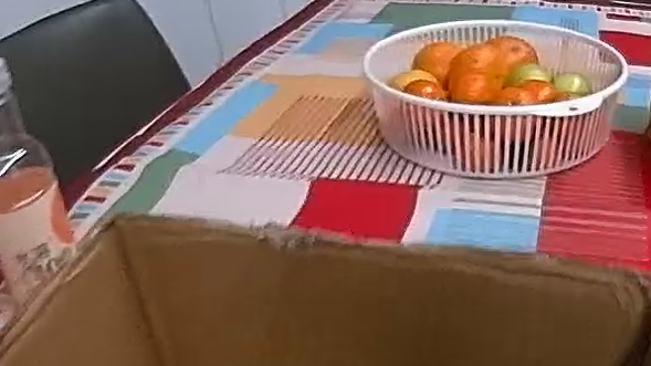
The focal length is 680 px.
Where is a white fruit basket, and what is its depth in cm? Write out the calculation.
Position in the image: (496, 143)
Opposite edges: (373, 98), (617, 98)
Apparent size = 617 − 373 = 244 px
Real size ≈ 21.4 cm
Depth = focal length × real size ÷ apparent size = 680 × 21.4 ÷ 244 = 59.6 cm
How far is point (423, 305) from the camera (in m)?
0.257
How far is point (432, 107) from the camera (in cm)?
55.6
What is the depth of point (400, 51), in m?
0.703
